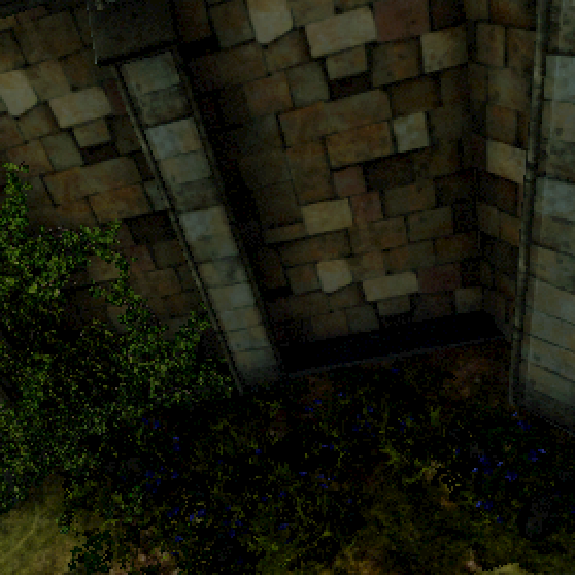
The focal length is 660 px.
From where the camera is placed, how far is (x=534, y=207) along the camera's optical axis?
22.4ft

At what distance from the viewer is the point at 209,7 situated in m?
6.91

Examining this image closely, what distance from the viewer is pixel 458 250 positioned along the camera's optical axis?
8.85 m

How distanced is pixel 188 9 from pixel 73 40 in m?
1.35

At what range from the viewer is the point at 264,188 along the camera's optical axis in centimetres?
821

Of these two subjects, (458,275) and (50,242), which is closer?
(50,242)

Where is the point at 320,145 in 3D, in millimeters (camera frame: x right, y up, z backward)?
(348, 1707, -7908)

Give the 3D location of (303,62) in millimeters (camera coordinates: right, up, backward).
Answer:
(144, 2506, -7319)

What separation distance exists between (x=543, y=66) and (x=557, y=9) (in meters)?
0.49

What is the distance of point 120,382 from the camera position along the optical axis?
995 cm

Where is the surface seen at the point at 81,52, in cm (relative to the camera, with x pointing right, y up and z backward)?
(-234, 265, -712)

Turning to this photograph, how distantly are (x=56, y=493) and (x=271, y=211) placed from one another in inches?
194

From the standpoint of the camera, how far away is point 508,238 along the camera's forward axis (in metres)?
8.29

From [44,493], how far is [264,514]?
11.0 feet

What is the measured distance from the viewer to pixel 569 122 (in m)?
6.10

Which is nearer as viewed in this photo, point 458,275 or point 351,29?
point 351,29

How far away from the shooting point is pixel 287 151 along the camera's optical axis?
26.0ft

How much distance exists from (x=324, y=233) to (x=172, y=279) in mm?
2172

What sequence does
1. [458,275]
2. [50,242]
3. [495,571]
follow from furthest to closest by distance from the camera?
1. [458,275]
2. [50,242]
3. [495,571]

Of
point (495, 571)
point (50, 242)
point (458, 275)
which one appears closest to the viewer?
point (495, 571)

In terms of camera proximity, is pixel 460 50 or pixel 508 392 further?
pixel 508 392

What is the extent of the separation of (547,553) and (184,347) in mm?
4955

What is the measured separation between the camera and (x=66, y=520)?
28.0 ft
